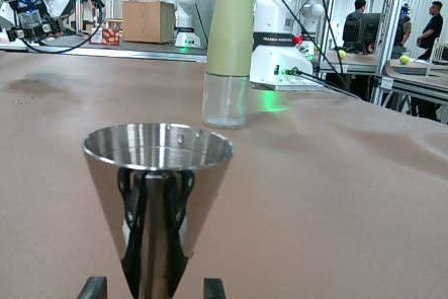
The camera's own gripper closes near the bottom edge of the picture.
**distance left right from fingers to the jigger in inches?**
0.2 inches to the right

